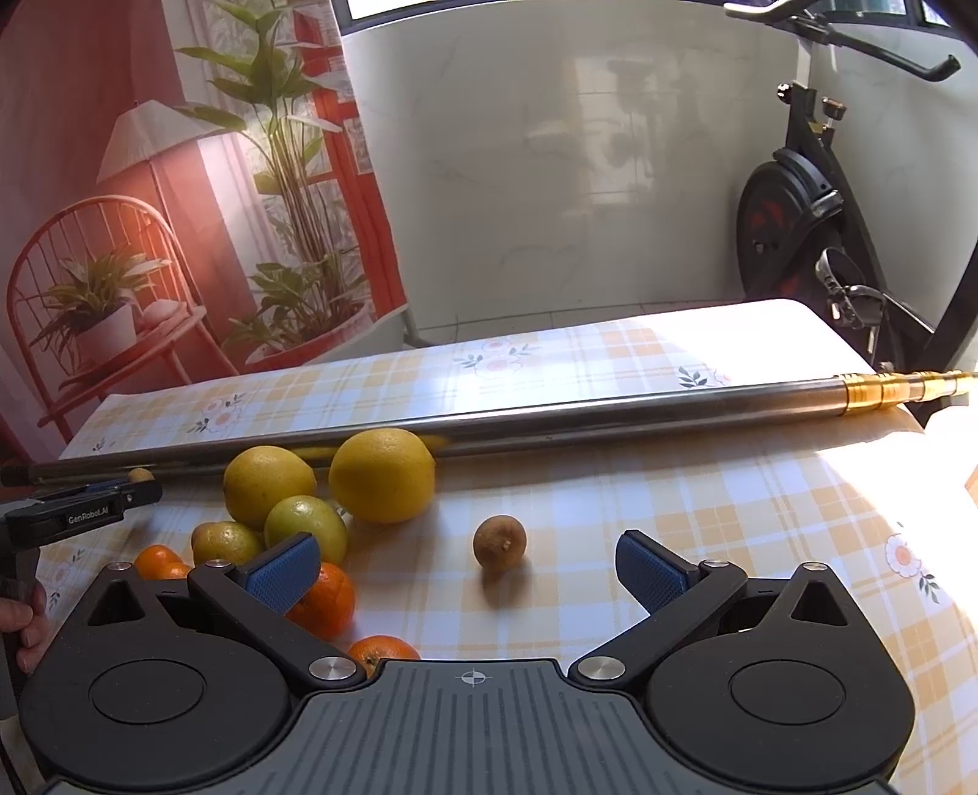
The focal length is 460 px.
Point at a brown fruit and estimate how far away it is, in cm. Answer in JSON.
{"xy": [500, 536], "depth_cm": 22.0}
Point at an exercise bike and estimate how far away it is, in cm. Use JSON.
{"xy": [802, 235], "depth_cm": 71.8}
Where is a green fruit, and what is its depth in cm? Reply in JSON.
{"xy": [297, 514], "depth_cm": 23.0}
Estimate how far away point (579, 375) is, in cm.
34.7
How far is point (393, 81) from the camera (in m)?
0.953
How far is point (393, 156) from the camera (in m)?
1.094
